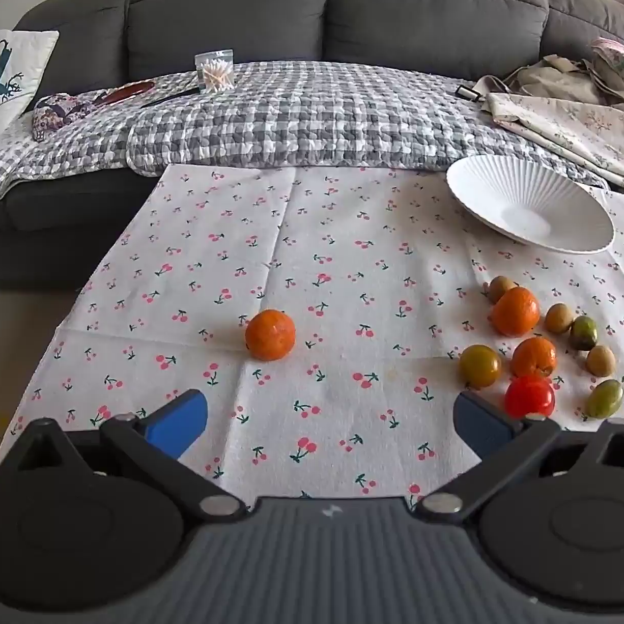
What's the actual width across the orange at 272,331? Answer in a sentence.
In reality, the orange at 272,331 is 3.6 cm wide.
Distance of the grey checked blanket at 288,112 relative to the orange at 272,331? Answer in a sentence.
The vector from the orange at 272,331 to the grey checked blanket at 288,112 has a length of 36.7 cm.
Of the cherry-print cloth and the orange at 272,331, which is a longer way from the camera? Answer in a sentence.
Ranking the cherry-print cloth and the orange at 272,331 by depth, the farther comes out as the cherry-print cloth.
